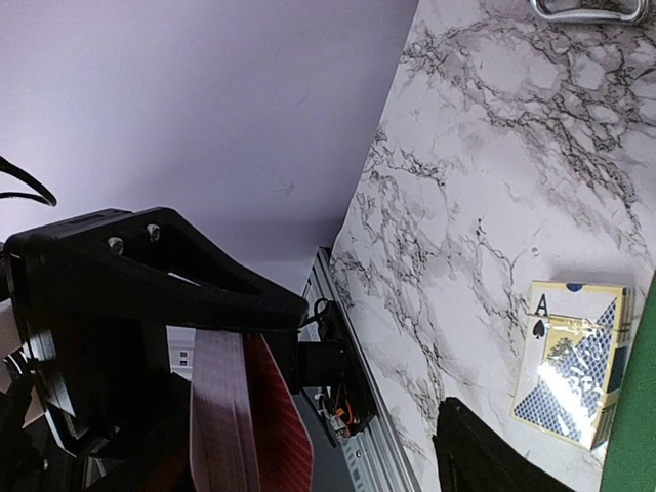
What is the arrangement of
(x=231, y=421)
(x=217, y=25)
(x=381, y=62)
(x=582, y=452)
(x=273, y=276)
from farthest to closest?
(x=273, y=276), (x=381, y=62), (x=217, y=25), (x=582, y=452), (x=231, y=421)

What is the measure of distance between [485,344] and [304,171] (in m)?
0.379

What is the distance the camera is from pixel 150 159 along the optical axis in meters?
0.475

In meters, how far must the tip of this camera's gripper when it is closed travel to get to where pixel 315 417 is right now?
0.496

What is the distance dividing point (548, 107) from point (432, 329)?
21.5 cm

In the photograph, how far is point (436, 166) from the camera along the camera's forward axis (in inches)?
13.19

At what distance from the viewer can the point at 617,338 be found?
0.131m

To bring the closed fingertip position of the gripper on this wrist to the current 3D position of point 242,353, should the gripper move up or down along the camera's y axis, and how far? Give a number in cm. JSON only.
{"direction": "up", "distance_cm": 2.4}

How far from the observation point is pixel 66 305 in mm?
86

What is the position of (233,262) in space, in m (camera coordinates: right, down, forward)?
(-0.031, 0.007, 0.123)

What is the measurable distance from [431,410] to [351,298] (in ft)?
0.708

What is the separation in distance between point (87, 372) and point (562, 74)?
1.051 feet

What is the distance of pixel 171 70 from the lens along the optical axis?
1.332 ft

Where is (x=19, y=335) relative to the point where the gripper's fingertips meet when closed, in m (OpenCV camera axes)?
(-0.112, -0.017, 0.001)

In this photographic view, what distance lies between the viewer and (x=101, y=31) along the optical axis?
1.135ft

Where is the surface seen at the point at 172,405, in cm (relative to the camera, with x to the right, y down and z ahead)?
(-6.8, 7.5, 14.2)

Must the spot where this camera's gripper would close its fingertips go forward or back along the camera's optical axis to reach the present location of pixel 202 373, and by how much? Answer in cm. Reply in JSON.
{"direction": "back", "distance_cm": 1.8}

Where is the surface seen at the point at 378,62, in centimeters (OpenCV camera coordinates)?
(8.4, -25.6, 45.2)

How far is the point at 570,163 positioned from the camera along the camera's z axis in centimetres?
18.8

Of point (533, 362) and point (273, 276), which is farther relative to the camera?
point (273, 276)

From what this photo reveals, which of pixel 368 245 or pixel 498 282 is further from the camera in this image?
pixel 368 245

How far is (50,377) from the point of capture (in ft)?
0.308

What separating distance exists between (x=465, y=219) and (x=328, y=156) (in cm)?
28.9

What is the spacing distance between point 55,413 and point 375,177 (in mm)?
423

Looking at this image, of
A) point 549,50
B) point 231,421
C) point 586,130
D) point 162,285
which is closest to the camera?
point 231,421

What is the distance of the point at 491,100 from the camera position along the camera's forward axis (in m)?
0.263

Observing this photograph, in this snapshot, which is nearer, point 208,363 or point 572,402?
point 208,363
